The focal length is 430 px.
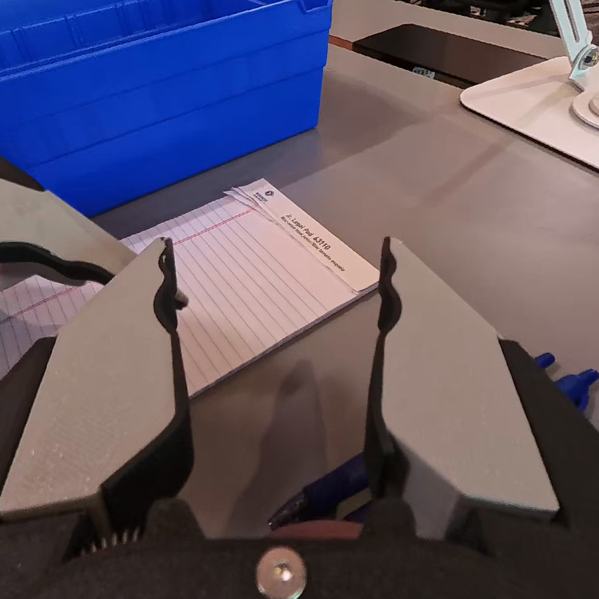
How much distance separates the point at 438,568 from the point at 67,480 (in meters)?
0.052

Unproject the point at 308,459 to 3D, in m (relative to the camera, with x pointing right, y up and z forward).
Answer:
(0.003, -0.065, 0.179)

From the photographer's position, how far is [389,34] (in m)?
0.511

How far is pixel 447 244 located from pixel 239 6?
12.00 inches

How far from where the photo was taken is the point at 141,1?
38.3 centimetres

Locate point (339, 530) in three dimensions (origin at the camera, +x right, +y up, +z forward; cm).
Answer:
(1.3, -8.0, 15.5)

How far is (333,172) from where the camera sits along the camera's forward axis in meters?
0.318

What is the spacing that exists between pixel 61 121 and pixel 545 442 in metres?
0.272

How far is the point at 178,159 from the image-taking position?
0.302 metres

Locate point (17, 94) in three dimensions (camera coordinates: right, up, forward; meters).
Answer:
(-0.149, 0.108, 0.213)

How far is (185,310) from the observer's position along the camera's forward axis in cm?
23.2

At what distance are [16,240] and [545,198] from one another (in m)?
0.300

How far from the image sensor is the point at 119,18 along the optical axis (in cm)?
38.0

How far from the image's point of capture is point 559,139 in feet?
1.074

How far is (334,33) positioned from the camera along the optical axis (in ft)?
1.717

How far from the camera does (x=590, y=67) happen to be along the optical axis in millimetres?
389
